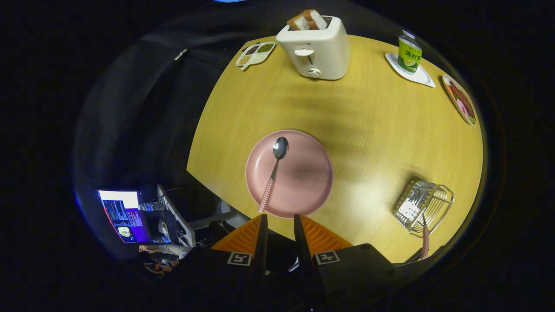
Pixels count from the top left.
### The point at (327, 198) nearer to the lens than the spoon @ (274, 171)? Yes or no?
yes

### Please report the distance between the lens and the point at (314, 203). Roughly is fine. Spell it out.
twenty-nine centimetres

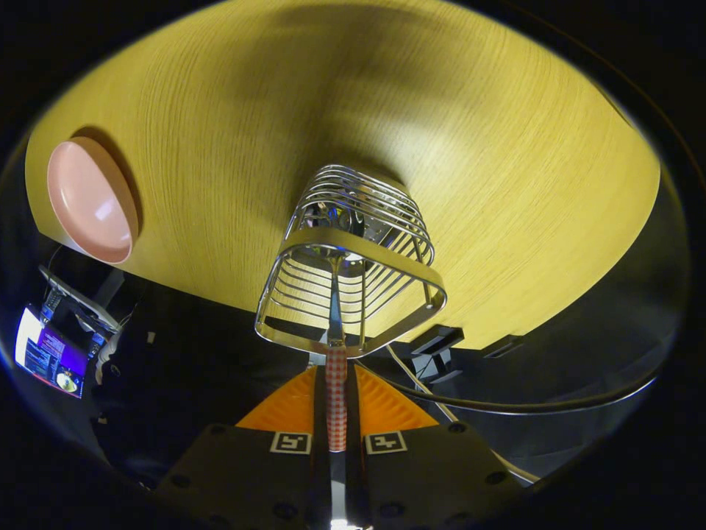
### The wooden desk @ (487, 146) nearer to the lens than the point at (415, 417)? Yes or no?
no

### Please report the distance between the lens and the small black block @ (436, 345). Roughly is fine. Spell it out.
thirty-four centimetres

